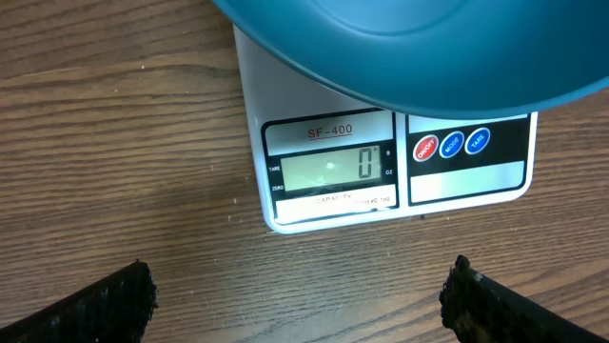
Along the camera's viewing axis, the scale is 163mm out.
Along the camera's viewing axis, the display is 162mm out.
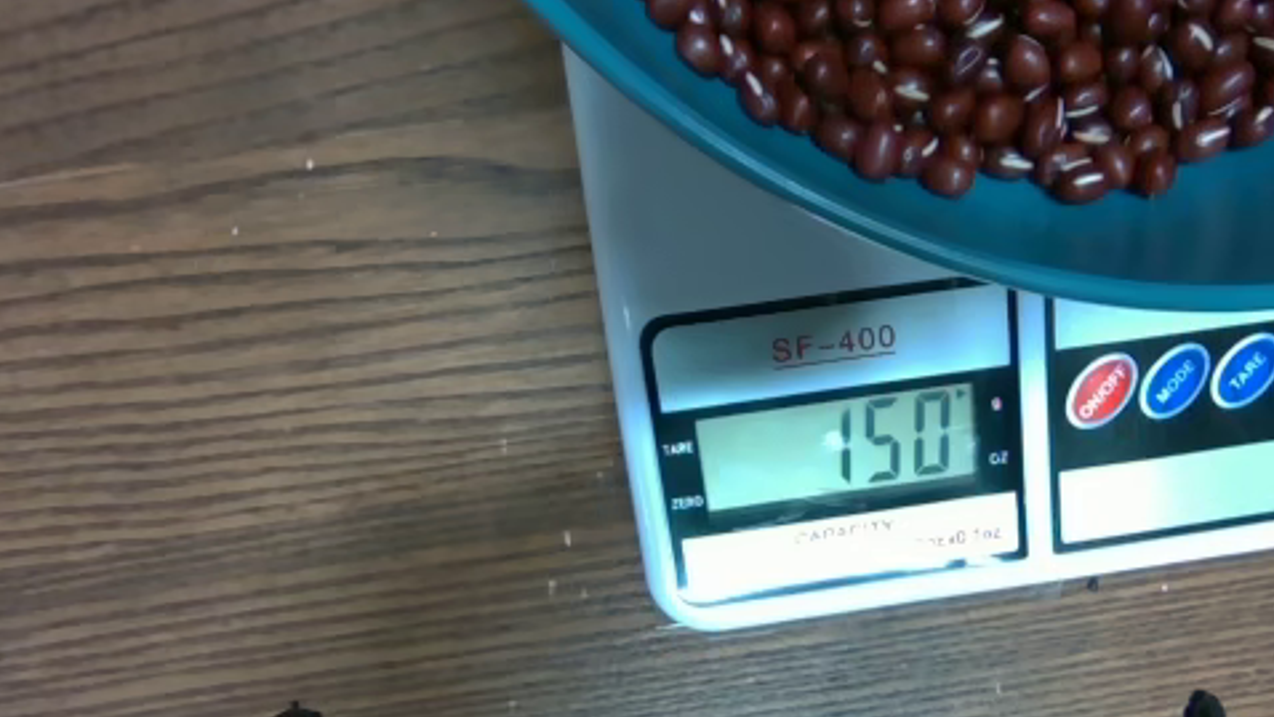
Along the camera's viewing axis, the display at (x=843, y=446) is 162mm out.
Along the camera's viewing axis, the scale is 163mm out.
